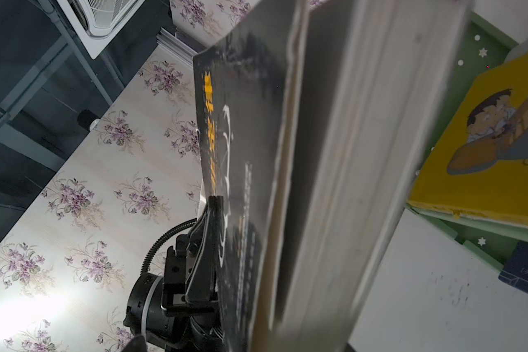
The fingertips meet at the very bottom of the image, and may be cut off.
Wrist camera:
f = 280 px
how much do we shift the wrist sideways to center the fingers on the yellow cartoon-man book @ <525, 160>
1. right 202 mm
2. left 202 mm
1. right 202 mm

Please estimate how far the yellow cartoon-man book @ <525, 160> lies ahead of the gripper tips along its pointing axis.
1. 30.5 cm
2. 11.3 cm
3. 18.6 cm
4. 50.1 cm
2. 11.3 cm

